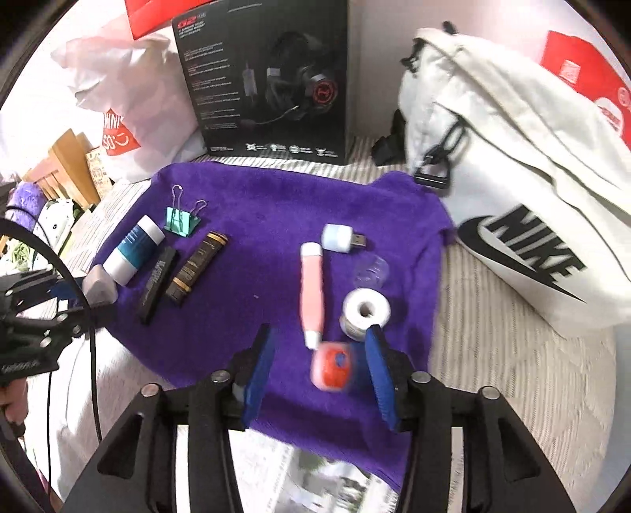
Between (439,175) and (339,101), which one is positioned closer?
(439,175)

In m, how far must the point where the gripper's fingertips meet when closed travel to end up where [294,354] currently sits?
0.051

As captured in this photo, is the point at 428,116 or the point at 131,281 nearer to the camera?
the point at 428,116

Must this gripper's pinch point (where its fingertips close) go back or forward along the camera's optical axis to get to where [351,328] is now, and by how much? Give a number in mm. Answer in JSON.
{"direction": "forward", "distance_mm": 26}

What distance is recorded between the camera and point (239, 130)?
26.9 centimetres

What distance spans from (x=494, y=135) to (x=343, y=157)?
186mm

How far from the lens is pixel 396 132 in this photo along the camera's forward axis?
0.919ft

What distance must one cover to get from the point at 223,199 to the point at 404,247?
200 mm

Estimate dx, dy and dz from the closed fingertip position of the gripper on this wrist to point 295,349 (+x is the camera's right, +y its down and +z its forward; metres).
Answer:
(-0.019, 0.023, 0.041)

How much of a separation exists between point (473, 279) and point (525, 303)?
2.79 inches

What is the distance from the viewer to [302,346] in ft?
0.562

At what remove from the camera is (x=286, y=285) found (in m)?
0.198

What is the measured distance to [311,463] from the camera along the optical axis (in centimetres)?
12.9

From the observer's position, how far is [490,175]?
0.139 meters

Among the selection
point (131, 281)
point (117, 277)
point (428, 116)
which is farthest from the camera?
point (131, 281)

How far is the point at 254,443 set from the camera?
137 millimetres

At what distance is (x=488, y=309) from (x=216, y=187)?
0.312m

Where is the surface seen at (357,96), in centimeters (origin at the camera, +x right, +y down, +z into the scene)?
(5.0, -23.3, 26.5)

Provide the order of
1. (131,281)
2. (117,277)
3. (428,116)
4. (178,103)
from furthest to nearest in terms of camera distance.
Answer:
(178,103) → (131,281) → (117,277) → (428,116)

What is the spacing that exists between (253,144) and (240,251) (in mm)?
165

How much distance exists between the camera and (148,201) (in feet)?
0.778

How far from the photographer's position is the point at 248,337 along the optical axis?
176 millimetres

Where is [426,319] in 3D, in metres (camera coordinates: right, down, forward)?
(0.071, 0.034, 0.149)

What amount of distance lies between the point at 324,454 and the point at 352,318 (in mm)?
96

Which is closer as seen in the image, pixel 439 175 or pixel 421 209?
pixel 439 175

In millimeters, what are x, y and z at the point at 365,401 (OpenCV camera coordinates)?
(31, 92, 148)

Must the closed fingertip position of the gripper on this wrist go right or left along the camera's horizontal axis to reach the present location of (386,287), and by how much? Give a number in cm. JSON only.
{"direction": "right", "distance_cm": 5.3}
